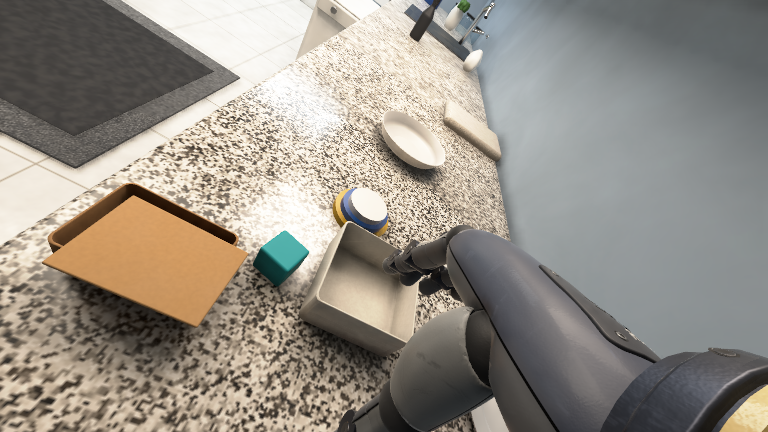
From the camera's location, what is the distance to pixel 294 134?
631 millimetres

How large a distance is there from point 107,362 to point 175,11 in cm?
284.9

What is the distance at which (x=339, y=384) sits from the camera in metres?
0.382

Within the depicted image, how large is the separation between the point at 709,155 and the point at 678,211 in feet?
0.400

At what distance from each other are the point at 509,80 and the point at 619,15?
0.588 m

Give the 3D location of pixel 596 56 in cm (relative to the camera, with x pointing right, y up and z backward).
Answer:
(74.2, 55.7, -101.1)

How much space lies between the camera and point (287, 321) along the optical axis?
0.393m

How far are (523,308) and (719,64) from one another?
3.044ft

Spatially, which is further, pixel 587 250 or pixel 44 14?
pixel 44 14

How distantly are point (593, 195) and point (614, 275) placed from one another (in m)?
0.230

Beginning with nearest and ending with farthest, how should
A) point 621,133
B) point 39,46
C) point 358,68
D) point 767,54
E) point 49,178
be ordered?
point 767,54, point 621,133, point 358,68, point 49,178, point 39,46

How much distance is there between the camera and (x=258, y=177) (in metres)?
0.510

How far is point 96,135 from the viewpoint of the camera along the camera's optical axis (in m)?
1.310

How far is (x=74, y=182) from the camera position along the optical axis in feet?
3.845

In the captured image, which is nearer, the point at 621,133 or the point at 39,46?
the point at 621,133

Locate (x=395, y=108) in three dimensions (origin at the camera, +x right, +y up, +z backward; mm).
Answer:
(40, 371, -1001)

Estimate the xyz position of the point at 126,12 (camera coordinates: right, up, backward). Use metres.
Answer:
(-1.662, 1.313, -1.869)

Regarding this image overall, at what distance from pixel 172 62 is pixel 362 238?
6.923ft

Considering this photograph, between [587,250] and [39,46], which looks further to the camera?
[39,46]

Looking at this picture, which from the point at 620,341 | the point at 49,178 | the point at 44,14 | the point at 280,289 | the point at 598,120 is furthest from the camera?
the point at 44,14

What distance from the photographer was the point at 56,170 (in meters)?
1.163

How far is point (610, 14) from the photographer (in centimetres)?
107.1

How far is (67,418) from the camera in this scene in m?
0.249
